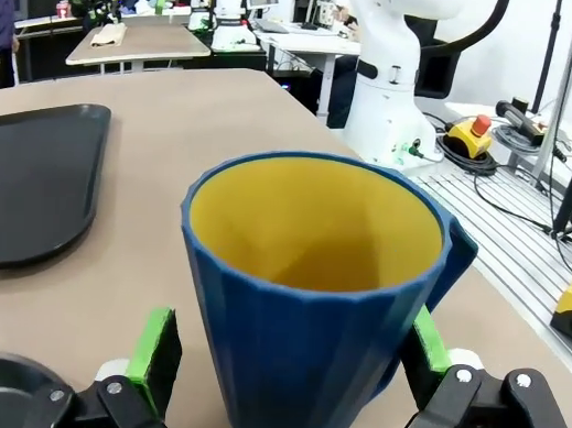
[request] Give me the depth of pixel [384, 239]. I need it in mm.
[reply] 140 mm
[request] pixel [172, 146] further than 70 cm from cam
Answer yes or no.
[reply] no
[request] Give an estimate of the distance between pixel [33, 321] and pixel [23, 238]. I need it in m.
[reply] 0.091 m
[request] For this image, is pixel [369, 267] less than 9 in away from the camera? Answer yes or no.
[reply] yes
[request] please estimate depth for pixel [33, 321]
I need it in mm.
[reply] 204 mm
